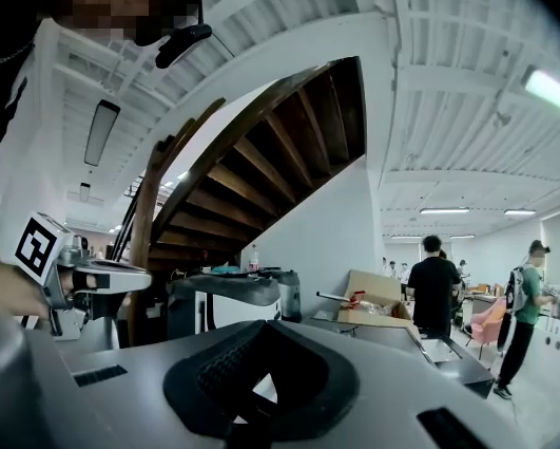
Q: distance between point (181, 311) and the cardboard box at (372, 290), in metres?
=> 1.69
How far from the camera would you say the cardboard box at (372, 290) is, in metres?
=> 1.44
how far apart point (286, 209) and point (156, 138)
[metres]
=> 1.72
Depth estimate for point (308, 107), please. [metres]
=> 1.07
